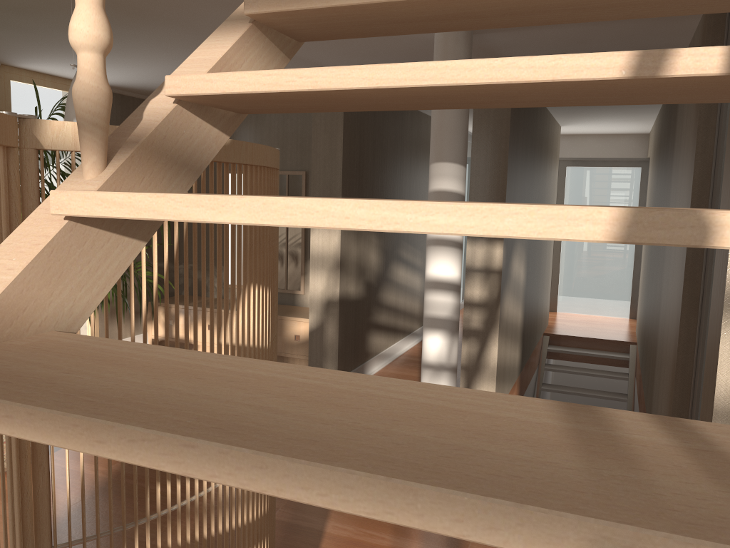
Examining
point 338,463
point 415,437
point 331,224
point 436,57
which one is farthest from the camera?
point 436,57

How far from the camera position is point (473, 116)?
13.9ft

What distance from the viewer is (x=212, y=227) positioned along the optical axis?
1.35 m

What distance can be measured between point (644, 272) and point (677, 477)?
261 inches

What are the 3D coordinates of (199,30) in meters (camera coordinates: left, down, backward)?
(0.91, -1.34, -3.47)

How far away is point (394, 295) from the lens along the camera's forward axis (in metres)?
5.96

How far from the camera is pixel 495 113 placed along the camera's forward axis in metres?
4.19

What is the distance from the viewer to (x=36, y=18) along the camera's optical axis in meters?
3.33

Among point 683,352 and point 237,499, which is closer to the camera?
point 237,499

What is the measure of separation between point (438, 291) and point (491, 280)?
1.01 metres

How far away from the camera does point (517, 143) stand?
14.9ft

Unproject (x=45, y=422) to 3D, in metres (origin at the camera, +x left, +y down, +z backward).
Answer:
(0.25, 0.12, -0.50)

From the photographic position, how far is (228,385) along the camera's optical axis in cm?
57

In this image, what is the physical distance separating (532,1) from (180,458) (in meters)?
0.86

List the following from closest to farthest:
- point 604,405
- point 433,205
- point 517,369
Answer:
point 433,205
point 517,369
point 604,405

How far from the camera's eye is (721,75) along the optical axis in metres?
0.67

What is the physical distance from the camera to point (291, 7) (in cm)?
107

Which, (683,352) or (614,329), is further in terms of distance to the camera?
(614,329)

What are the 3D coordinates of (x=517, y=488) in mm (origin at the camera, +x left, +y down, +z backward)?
(-93, 130, -385)

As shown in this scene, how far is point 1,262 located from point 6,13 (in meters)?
3.15

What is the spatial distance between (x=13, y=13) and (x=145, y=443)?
3544 millimetres

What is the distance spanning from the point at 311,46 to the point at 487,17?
9.48ft
